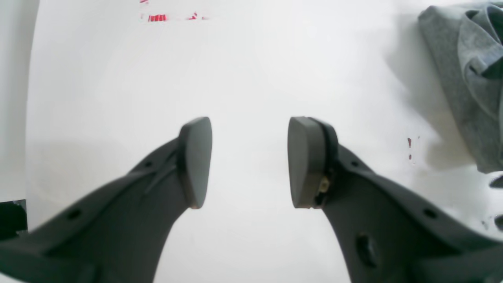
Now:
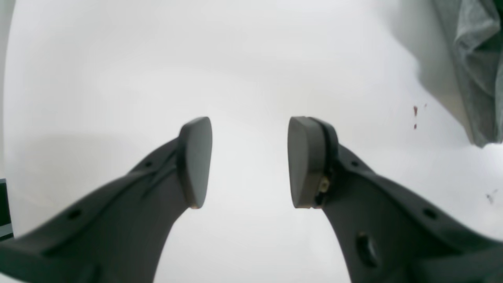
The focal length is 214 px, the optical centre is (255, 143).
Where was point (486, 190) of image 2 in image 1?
[481, 216]
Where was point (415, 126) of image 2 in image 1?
[410, 153]
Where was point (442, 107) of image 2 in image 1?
[436, 136]
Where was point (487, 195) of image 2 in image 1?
[482, 221]
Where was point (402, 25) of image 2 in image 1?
[396, 60]
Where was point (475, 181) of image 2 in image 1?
[470, 206]
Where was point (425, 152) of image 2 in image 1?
[421, 178]
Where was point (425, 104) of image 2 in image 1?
[418, 136]
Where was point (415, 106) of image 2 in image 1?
[408, 137]
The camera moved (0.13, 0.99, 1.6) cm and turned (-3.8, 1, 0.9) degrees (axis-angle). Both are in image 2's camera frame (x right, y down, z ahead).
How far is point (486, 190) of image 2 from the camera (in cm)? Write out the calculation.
Match in image 1: (481, 216)
Lens distortion: too large to triangulate
Depth ~ 20.5 cm
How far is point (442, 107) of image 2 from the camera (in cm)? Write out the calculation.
Match in image 1: (436, 136)
Lens distortion: small
Corrected for the turn = (436, 136) rotated by (3.8, -1, -0.9) degrees = (430, 119)
Shift in x = 430 - 442 = -12 px
Pixels from centre = 430 - 255 = 175 px
Depth = (focal length * move right - pixels from centre * move ahead) / shift = (214 * 0.13 - 175 * 1.6) / (-12) = (27.82 - 280) / (-12) = -252.18 / (-12) = 21.0 cm
